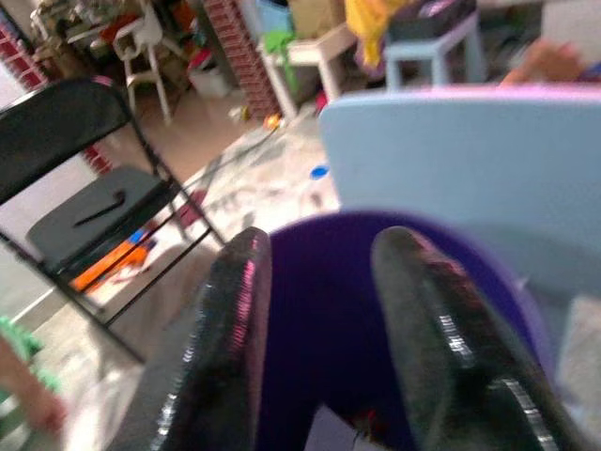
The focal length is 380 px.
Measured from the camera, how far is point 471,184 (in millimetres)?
375

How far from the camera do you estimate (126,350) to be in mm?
1038

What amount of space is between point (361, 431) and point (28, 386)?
1.011m

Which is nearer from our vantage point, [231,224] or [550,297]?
[550,297]

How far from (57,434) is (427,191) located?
1.174 metres

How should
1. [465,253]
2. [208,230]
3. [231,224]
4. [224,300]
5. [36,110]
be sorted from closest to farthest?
[224,300] → [465,253] → [36,110] → [208,230] → [231,224]

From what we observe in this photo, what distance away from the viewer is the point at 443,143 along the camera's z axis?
1.226ft

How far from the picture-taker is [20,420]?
1107 mm

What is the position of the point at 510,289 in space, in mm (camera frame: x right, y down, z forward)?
(128, 42, 230)

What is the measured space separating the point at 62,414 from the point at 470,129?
1.259m

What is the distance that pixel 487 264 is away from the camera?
0.830ft

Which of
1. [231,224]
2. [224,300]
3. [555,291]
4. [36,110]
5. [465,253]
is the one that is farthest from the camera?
[231,224]

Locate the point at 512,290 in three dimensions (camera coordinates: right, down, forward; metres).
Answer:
(0.128, 0.043, 0.229)

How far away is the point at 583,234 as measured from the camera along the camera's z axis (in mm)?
324

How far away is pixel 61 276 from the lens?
911mm

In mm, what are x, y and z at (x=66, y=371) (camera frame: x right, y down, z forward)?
(-739, 480, 1203)

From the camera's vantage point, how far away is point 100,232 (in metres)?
0.964

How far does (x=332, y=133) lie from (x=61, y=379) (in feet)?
4.002

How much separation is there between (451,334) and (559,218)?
0.339 m

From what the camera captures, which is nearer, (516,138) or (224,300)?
(224,300)

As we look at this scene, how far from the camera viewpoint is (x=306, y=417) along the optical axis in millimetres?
415

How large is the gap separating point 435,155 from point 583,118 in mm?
127
